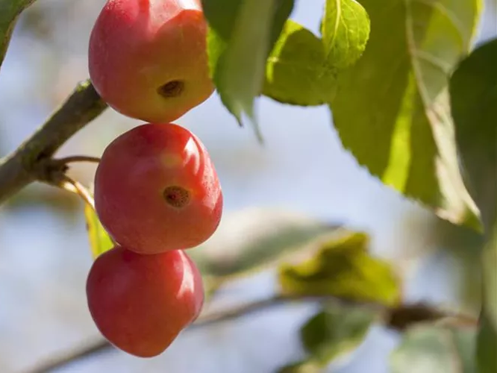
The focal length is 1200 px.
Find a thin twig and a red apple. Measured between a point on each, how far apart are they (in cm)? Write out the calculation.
Thin twig: at (77, 159), depth ≈ 32.2 cm
Red apple: at (158, 190), depth ≈ 29.4 cm
Difference across the image ≈ 2.4 cm
Depth difference = 32.2 - 29.4 = 2.8 cm
Distance = √(difference across the image² + depth difference²) = √(2.4² + 2.8²) = 3.7 cm
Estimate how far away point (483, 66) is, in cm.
32.5
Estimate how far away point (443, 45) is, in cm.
39.1
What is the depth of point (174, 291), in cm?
31.2
